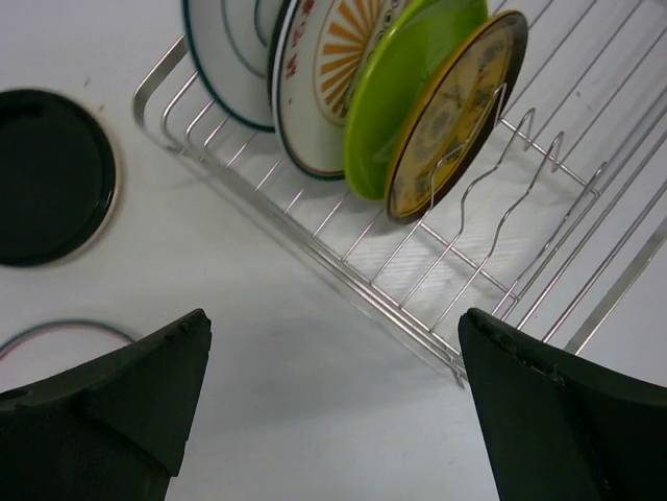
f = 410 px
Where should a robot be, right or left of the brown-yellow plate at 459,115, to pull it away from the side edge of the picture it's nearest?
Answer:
left
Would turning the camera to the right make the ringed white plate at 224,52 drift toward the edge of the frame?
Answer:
yes
